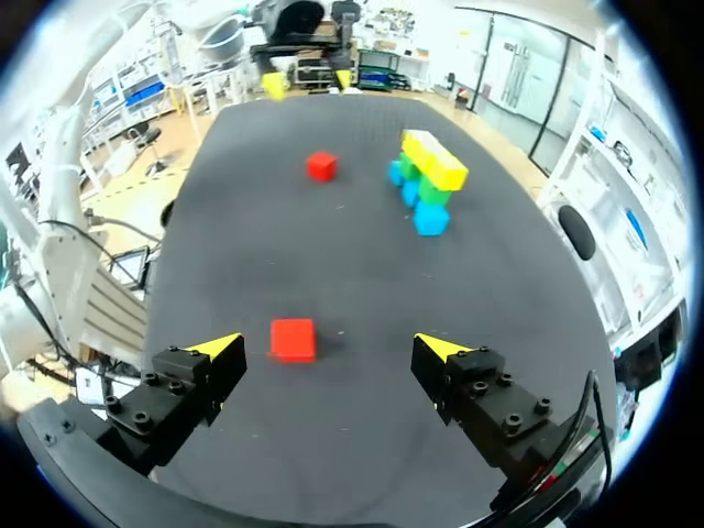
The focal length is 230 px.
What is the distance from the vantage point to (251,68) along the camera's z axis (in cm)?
245.9

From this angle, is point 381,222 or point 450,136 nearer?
point 381,222

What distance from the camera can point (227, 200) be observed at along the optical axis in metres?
0.293

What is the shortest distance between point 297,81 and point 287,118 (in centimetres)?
313.7

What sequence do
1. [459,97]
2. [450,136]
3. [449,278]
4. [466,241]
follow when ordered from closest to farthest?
[449,278] → [466,241] → [450,136] → [459,97]

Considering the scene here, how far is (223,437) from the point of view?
5.24 inches

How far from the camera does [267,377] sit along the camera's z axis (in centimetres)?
17.1

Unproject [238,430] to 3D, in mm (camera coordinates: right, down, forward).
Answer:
(-82, 144, 139)

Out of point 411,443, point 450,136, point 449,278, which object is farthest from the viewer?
point 450,136

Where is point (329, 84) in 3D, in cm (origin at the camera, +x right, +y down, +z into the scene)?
(-11.2, -246.9, 266.2)

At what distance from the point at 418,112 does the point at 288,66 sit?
3.436m

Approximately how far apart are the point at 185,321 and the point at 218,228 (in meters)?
0.124

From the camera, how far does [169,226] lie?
0.263 m

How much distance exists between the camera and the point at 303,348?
16.1 centimetres

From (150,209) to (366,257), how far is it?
1839mm

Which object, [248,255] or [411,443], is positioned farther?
[248,255]

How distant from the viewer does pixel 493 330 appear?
0.660 ft

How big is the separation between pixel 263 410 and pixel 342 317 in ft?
0.364

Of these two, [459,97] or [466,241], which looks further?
[459,97]

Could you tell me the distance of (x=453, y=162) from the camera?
0.220 m

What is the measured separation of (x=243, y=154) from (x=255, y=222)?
0.607 feet

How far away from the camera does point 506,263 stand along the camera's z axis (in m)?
0.256

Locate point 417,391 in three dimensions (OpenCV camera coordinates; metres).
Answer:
(0.069, 0.117, 0.169)
